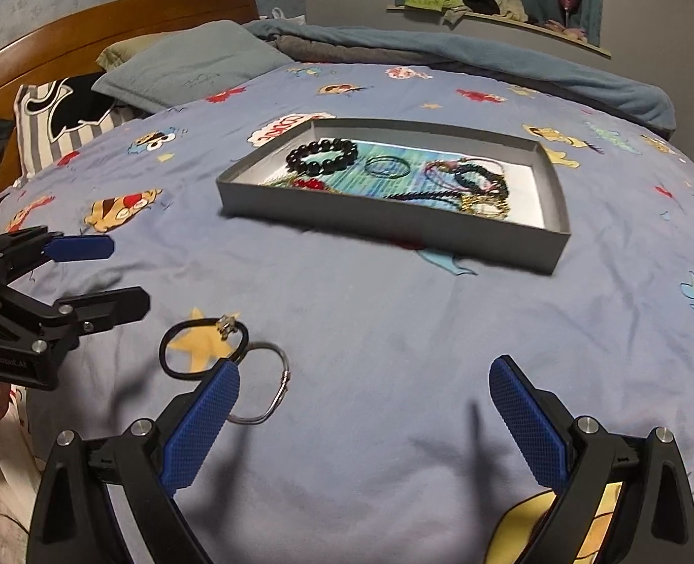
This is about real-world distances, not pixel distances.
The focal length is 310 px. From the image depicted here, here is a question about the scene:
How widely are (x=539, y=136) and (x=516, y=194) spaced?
0.861 feet

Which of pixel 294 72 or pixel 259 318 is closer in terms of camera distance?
pixel 259 318

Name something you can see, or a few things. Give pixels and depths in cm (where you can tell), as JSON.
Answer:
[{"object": "grey pillow", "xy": [188, 62], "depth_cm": 70.6}, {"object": "wooden headboard", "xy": [111, 19]}]

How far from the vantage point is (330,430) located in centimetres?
12.8

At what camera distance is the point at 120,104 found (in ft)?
2.108

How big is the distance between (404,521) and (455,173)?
0.301 meters

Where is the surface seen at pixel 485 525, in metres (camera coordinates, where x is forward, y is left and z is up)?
(0.087, -0.054, -0.098)

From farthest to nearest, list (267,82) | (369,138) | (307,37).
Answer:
(307,37)
(267,82)
(369,138)

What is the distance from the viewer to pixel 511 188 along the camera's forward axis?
26.8 centimetres

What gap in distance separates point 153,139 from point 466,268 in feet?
1.990

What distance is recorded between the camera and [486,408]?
12.2cm

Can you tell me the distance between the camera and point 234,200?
0.865 feet

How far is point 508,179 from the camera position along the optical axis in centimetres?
28.1

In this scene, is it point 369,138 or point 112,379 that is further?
point 369,138

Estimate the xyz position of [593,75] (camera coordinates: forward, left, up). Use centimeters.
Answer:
(65.7, -86.8, 73.1)

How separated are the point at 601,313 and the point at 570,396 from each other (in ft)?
0.246

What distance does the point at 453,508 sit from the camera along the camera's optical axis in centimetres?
9.5

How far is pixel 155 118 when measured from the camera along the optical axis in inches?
22.43
